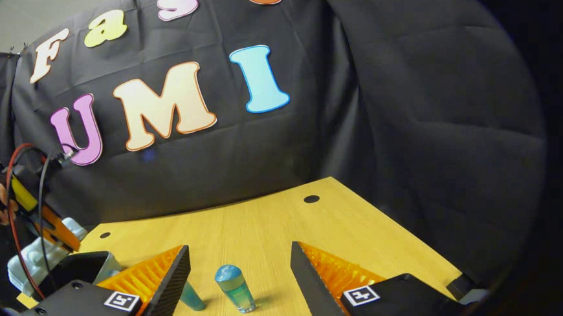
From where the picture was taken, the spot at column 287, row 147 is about 80 centimetres away.
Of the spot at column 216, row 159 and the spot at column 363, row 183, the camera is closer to the spot at column 216, row 159.
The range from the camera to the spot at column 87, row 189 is 61 centimetres.
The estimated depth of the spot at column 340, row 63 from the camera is 80 centimetres.
